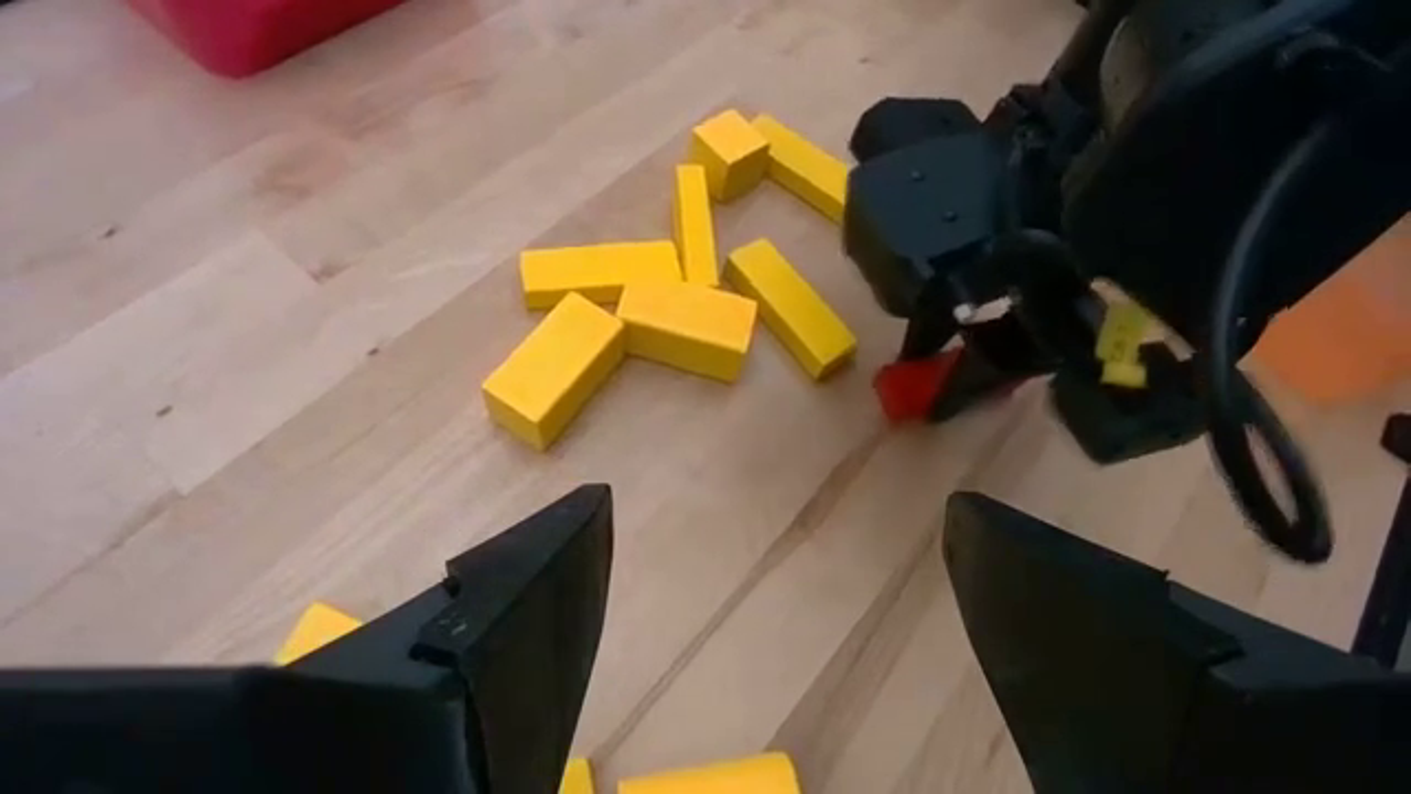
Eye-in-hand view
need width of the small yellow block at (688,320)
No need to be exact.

4 centimetres

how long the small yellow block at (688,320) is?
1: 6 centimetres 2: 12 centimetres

1: 6 centimetres

